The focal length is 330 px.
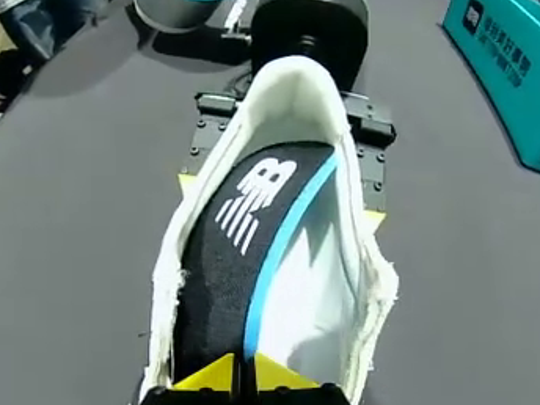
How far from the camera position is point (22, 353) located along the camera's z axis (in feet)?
0.532

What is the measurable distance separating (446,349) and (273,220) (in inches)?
6.34

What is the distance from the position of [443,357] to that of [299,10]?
0.226 m

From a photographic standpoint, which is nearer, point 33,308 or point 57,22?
point 33,308

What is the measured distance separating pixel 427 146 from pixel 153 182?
25.0 centimetres

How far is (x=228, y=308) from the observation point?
11.5cm

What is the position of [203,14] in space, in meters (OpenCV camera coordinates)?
(-0.070, -0.213, 0.327)

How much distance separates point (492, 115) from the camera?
0.345 m

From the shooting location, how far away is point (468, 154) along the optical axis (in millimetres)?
295

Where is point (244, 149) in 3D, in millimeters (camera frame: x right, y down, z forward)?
(-11, -24, 147)

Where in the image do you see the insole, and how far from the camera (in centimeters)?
(247, 225), 12.7 centimeters

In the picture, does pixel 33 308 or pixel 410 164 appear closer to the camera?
pixel 33 308

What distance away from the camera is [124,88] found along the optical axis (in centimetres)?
32.3

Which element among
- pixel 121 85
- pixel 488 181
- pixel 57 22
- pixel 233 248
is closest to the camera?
pixel 233 248

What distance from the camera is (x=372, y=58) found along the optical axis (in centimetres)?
38.3

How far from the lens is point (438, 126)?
1.033 feet

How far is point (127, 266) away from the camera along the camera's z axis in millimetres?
208

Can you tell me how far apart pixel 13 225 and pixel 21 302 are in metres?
0.074
